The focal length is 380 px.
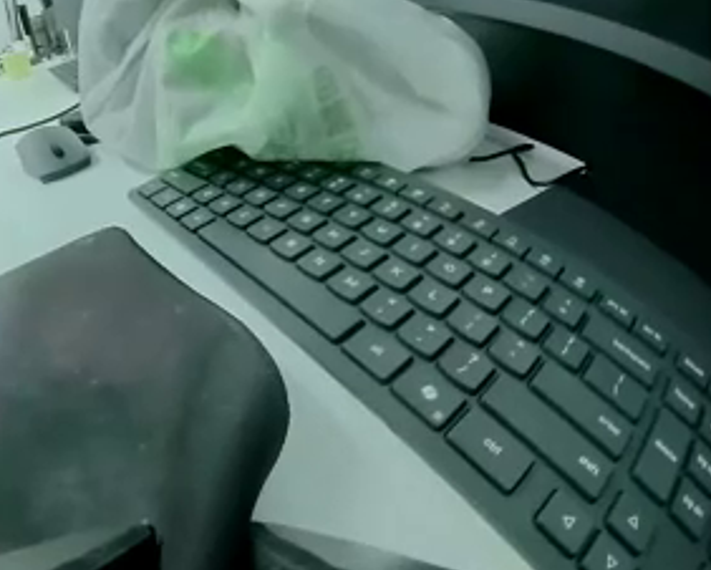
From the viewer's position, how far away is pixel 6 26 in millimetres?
2358

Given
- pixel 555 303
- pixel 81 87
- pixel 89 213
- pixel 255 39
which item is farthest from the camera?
pixel 81 87

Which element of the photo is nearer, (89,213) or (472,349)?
(472,349)

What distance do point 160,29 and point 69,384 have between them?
229mm

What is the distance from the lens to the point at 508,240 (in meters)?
0.198

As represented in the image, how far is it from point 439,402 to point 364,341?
0.117 ft

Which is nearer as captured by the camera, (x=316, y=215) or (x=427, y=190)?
(x=316, y=215)

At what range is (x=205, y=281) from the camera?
0.179 metres

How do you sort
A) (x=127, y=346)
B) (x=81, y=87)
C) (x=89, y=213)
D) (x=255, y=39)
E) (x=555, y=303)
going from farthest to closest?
(x=81, y=87), (x=89, y=213), (x=255, y=39), (x=555, y=303), (x=127, y=346)

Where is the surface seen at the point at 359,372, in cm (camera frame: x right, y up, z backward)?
(0.2, -3.2, -14.3)

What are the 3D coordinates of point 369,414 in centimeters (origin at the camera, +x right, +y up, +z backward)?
(0.6, -4.5, -13.5)

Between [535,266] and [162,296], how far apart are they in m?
0.175

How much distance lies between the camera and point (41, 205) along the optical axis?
0.229 meters

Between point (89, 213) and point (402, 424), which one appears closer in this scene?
point (402, 424)

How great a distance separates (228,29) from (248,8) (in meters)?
0.020

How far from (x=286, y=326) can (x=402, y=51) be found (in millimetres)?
200

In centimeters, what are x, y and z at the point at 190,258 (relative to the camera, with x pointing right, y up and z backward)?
(-8.6, 1.6, -19.2)

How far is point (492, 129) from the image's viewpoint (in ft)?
1.363

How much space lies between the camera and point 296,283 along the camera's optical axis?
6.66 inches

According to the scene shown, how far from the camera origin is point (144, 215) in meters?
0.223

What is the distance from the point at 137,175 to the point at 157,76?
0.091m

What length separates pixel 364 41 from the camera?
232 millimetres

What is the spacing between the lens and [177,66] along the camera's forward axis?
0.202 m
